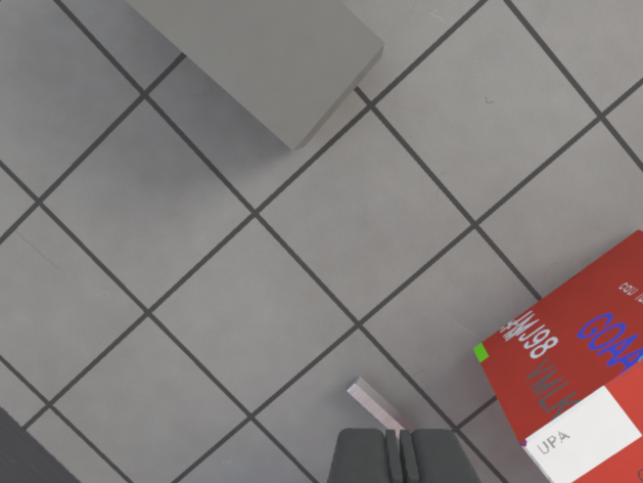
1. The box at (616,393) sideways from the fingers: how far, in millimetres? Digits only. Use signs: + is right.
+56
2. Side offset from my fingertips to the block at (273,54), in millimetres? Digits only. Positive means right.
-30
3. Tell me which is closer to the gripper: the driver bit or the point at (410,125).
driver bit
4. Compute the distance from the fingertips to the point at (125,116). I need it in millimetres. Digits only.
157
5. Which way is the point at (101,453), left or right of the gripper jaws?
left
